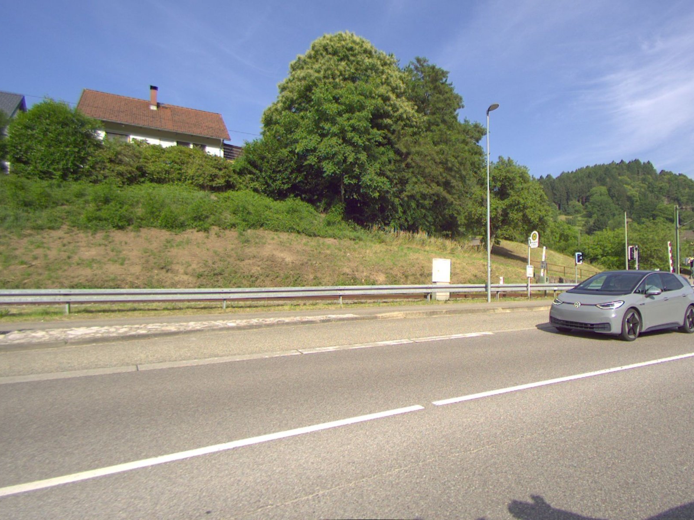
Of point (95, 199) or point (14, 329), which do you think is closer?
point (14, 329)

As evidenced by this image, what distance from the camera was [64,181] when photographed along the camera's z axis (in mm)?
26367

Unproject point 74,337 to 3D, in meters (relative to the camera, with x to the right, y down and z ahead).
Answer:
(-5.02, 1.39, 8.22)

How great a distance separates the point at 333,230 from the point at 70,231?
14890mm

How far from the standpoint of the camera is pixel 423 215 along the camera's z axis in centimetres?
3653

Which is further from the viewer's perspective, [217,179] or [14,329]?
[217,179]

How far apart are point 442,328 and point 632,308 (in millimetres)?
4226

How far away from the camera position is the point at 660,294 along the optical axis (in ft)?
32.2

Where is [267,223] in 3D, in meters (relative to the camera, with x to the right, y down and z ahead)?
(-5.00, -2.20, 27.58)

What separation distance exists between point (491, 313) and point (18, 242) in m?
21.9

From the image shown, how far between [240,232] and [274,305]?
13198mm

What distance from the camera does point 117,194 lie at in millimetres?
25598

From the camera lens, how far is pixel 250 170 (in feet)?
104

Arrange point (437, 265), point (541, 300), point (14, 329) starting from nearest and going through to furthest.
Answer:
point (14, 329)
point (541, 300)
point (437, 265)

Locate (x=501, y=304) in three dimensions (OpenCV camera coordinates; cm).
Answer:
(566, 158, 1528)

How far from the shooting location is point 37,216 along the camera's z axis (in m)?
23.4

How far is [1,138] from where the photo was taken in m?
26.0

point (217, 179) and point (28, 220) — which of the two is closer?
point (28, 220)

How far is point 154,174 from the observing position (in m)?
29.5

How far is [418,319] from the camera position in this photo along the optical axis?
11691 millimetres

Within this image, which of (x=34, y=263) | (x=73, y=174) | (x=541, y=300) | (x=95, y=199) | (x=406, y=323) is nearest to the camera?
(x=406, y=323)

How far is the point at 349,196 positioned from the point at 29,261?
73.7 feet

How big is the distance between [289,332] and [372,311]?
395 cm
